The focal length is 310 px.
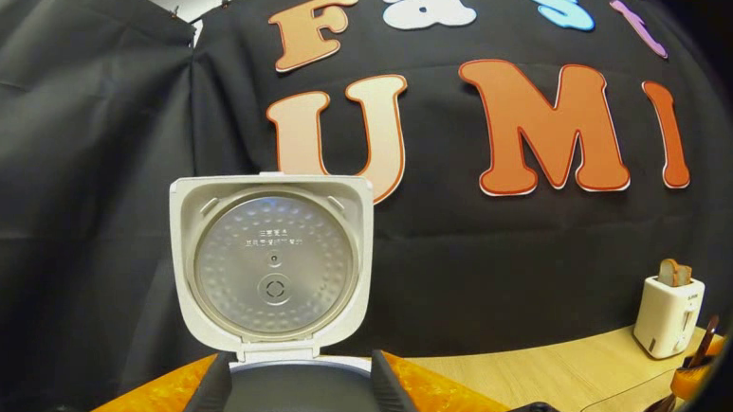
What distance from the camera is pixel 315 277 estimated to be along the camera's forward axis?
36.6cm

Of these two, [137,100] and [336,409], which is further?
[137,100]

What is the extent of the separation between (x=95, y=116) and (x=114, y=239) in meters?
0.360

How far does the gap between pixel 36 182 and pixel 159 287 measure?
1.348ft

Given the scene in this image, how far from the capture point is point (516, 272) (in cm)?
55.7

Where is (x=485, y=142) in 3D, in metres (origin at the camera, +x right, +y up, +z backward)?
(0.237, 0.139, -0.549)

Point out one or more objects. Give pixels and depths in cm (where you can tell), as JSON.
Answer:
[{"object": "light wooden table", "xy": [544, 378]}, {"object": "orange holder", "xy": [691, 377]}, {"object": "white toaster", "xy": [668, 316]}, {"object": "dark pot", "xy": [298, 387], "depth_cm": 33.1}]

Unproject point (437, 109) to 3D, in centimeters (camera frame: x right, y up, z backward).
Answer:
(15.2, 22.0, -58.0)

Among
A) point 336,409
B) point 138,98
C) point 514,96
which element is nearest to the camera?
point 336,409

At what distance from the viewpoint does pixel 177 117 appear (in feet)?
2.582

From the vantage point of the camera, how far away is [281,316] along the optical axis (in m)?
0.354

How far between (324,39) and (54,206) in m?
0.808

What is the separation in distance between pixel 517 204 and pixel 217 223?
51.5 centimetres

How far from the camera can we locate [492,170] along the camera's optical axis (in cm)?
54.5

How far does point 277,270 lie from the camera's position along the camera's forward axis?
13.73 inches

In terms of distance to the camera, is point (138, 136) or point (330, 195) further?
point (138, 136)

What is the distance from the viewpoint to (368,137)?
62.3 cm

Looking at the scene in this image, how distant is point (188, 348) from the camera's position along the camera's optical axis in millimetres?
570
